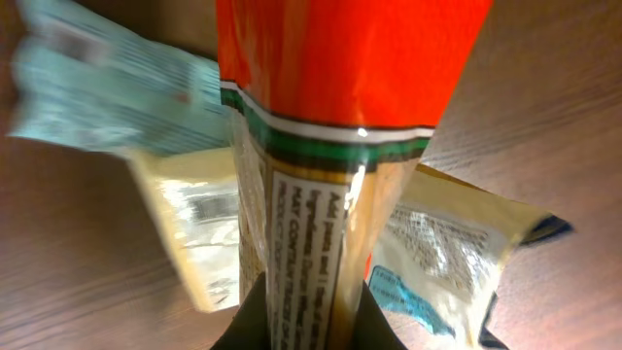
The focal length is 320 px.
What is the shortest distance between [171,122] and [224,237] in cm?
9.8

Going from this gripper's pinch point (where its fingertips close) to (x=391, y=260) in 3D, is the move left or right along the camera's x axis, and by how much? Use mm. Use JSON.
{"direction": "right", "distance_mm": 47}

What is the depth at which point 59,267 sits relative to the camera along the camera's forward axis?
0.231 m

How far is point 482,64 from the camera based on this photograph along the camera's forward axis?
233 millimetres

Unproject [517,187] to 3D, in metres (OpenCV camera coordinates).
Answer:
(0.185, 0.012, 0.276)

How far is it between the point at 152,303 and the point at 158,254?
0.156ft

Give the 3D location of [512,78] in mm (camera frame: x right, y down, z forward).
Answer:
(158, -74, 241)

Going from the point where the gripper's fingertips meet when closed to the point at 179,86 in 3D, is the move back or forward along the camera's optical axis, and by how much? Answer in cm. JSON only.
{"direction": "forward", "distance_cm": 8.3}

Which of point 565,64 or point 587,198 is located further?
point 587,198

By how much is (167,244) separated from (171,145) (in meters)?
0.091

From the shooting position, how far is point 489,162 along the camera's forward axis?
0.863ft

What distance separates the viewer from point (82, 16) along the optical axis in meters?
0.158

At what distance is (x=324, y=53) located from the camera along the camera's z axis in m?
0.048

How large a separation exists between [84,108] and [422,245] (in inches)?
7.58

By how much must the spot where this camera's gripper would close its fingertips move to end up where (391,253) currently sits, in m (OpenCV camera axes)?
(0.047, 0.010, 0.082)

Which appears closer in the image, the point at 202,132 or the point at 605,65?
the point at 202,132

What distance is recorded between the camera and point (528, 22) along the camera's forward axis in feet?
0.751

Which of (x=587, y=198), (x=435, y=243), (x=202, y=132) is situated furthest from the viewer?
(x=587, y=198)

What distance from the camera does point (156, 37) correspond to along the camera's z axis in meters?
0.192

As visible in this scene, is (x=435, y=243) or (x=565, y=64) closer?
(x=435, y=243)

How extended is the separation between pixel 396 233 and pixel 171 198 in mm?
159

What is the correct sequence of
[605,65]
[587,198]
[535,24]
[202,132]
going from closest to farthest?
1. [202,132]
2. [535,24]
3. [605,65]
4. [587,198]

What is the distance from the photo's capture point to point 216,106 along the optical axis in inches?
7.36

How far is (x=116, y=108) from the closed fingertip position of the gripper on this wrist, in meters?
0.145

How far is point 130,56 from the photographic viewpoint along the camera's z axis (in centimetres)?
16.5

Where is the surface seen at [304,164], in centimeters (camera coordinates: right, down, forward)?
(-0.1, -0.2, 5.3)

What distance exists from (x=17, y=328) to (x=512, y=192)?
0.419 m
